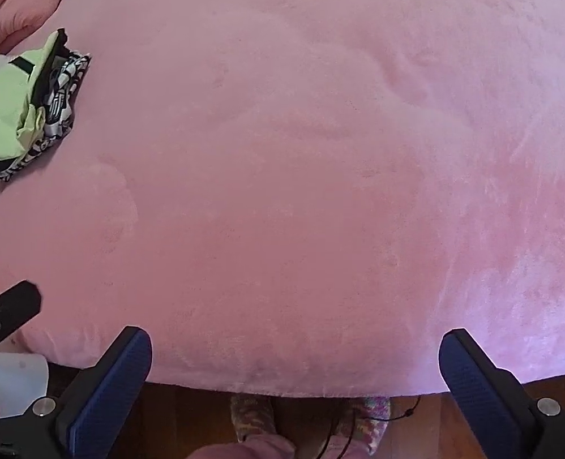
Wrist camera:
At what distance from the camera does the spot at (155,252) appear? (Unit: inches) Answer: roughly 16.6 inches
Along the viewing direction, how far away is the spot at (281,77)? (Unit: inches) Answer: roughly 17.5 inches
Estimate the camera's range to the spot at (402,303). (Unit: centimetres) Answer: roughly 32.7 centimetres
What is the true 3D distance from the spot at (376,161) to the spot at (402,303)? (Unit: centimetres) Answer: roughly 15.7 centimetres
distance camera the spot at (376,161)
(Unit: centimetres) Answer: roughly 37.3 centimetres
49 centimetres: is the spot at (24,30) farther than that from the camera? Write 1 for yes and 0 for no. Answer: 1
